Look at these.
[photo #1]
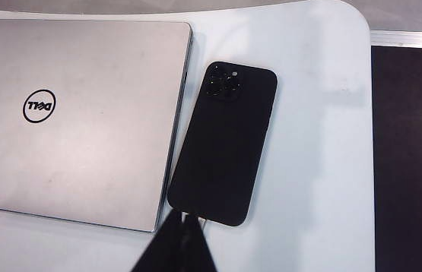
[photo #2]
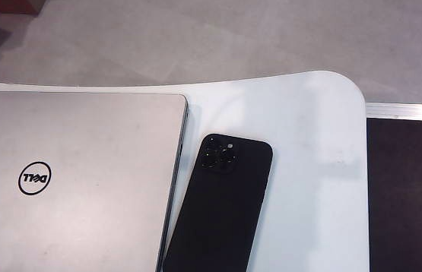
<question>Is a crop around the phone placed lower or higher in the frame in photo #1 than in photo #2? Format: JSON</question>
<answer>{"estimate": "higher"}</answer>
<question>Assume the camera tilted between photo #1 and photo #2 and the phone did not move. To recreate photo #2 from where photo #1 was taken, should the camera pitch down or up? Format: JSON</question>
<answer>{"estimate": "up"}</answer>
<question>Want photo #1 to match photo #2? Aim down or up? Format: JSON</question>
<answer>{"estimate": "up"}</answer>
